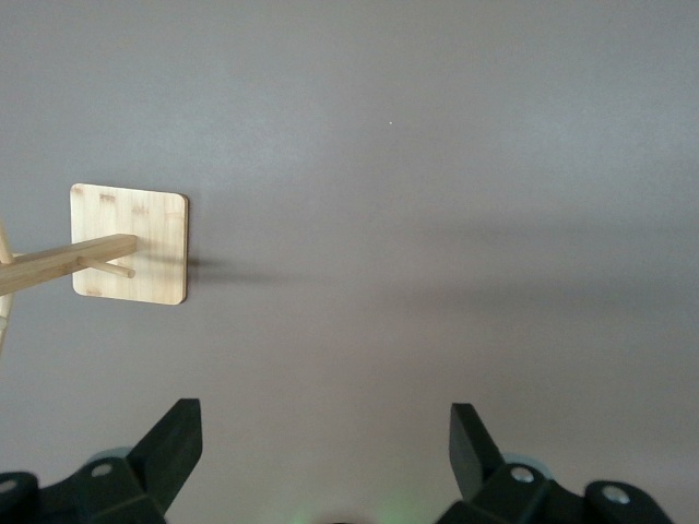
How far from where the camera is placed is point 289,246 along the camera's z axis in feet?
1.980

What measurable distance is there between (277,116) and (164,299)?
308mm

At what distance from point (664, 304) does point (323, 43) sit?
0.605 m

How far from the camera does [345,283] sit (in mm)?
613

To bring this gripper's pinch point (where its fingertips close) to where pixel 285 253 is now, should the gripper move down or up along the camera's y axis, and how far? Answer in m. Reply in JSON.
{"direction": "up", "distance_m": 0.081}

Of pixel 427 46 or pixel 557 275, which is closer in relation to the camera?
pixel 427 46

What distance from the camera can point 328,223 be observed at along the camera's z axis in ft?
1.956

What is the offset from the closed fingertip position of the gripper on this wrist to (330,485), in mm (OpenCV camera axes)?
(-26, 290, 513)

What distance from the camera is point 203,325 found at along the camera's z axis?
62.9 centimetres

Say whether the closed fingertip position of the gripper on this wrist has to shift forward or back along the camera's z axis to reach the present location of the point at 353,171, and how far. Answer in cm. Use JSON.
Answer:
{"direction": "forward", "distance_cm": 41.8}

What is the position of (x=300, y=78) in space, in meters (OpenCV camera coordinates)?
(-0.069, -0.250, 0.559)

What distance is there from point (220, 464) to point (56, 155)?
1.707 ft

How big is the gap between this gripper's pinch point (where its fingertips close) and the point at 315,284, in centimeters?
45.3

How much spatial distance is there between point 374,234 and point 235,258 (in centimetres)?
20.2

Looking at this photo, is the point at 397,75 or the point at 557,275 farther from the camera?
the point at 557,275

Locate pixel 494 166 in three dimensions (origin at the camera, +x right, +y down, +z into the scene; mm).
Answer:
(193, -137, 577)

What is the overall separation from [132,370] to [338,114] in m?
0.490

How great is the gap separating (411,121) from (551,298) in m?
0.322

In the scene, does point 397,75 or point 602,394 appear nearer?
point 397,75

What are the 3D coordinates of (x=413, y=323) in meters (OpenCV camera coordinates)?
(0.089, 0.084, 0.622)

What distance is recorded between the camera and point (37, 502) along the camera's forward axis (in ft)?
0.337

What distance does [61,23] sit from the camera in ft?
1.806

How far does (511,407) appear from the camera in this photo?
64.5 centimetres

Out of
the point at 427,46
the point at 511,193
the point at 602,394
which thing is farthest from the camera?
the point at 602,394

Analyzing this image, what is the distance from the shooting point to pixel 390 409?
2.133ft

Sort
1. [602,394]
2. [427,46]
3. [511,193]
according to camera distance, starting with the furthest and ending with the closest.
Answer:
[602,394]
[511,193]
[427,46]

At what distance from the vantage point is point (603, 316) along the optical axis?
2.020 ft
